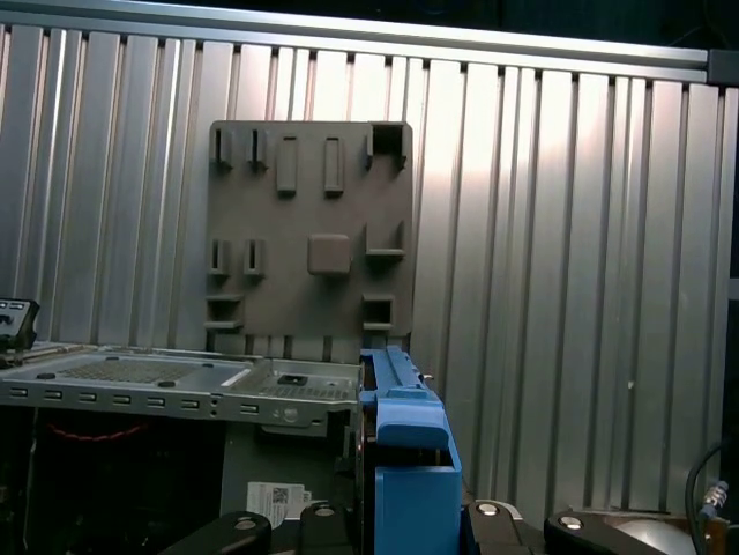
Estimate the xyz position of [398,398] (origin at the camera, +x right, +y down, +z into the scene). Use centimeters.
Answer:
(0.8, 3.2, 12.6)

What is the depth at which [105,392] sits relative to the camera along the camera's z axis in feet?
0.946

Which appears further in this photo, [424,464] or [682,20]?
[682,20]

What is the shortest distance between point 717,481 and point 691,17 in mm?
1412

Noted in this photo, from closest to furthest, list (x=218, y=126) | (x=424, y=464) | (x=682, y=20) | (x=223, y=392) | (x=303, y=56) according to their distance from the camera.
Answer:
(x=424, y=464) → (x=223, y=392) → (x=218, y=126) → (x=303, y=56) → (x=682, y=20)

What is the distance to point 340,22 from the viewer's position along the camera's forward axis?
474 mm

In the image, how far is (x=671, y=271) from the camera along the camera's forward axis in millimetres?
474

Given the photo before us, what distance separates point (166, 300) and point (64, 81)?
0.251 meters

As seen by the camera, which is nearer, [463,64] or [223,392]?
[223,392]

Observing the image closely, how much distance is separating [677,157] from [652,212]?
64 mm

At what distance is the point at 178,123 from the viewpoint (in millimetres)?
468

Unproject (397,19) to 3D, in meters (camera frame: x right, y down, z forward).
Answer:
(0.079, -0.751, 1.290)

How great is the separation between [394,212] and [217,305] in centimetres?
19.5

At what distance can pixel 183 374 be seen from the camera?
1.119ft

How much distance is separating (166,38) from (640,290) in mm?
559

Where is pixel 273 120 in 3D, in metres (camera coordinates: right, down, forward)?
(-0.098, -0.164, 0.461)

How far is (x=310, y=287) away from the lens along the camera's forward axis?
45.7 cm

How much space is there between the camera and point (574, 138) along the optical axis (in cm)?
47.7

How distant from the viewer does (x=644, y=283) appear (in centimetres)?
47.3

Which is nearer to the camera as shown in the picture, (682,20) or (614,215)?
(614,215)

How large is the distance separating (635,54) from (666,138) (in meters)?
0.094

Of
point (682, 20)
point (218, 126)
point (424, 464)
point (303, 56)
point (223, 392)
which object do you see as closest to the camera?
point (424, 464)

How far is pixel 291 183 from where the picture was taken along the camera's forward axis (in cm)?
45.2
